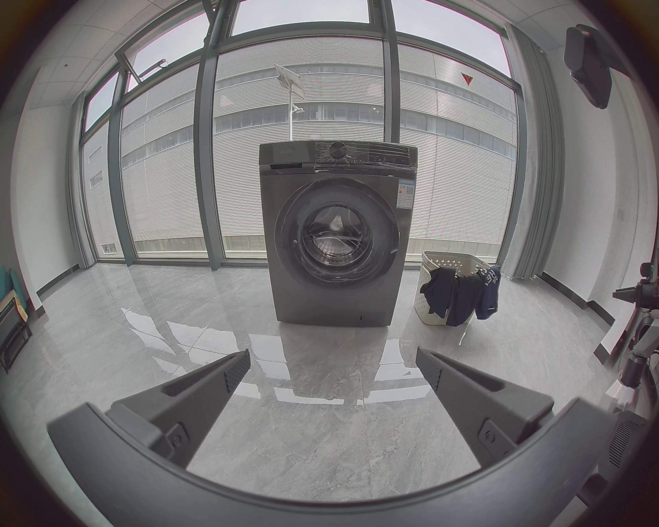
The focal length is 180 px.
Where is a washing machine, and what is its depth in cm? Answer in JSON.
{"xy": [337, 202], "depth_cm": 62.6}
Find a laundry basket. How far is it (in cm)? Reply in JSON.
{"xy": [465, 264], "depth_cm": 94.1}
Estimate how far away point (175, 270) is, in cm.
145.1
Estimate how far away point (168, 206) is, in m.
1.37
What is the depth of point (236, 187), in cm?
133.0
